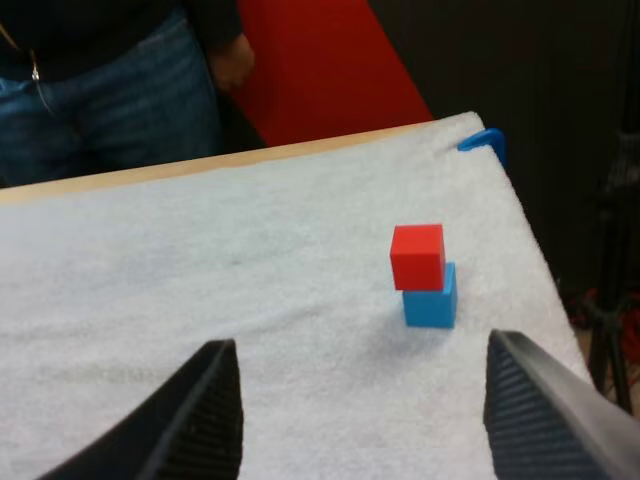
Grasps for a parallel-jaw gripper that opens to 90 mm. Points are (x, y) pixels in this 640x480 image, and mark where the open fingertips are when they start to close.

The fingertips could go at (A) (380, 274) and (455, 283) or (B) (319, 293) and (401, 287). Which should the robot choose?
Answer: A

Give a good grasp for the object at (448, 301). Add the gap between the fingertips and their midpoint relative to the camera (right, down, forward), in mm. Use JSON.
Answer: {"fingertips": [[380, 291], [459, 246]], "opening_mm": 82, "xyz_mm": [76, 16, 497]}

